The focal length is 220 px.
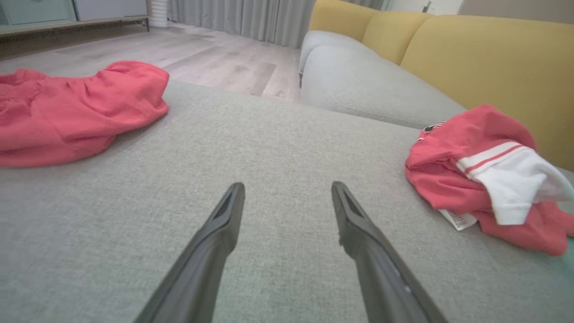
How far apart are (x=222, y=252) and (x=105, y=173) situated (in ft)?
0.537

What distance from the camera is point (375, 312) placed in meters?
0.062

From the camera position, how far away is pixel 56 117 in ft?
0.552

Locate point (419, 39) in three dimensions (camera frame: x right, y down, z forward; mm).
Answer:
(787, -786, 1276)

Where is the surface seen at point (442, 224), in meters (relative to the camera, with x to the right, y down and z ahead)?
(0.140, 0.048, 0.195)

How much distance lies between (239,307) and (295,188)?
0.339 feet

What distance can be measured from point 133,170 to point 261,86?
1512mm

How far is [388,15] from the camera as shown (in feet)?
6.010

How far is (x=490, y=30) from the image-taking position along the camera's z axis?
801mm

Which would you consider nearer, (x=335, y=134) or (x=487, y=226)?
(x=487, y=226)

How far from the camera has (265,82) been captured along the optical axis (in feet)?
5.499

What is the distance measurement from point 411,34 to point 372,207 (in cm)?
166.2

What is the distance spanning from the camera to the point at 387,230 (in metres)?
0.180

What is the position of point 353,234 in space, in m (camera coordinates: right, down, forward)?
(0.024, 0.023, 0.079)

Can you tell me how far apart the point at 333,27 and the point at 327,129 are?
2.600 metres

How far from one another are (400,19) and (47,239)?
83.05 inches

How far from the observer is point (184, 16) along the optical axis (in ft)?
10.345

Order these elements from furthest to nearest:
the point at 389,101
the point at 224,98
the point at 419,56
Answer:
the point at 419,56 > the point at 389,101 > the point at 224,98

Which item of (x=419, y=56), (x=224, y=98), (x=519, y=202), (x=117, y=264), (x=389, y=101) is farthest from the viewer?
(x=419, y=56)

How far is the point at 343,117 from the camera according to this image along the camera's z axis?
37.2 centimetres

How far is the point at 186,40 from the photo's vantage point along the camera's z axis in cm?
230.6

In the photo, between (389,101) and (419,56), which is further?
(419,56)
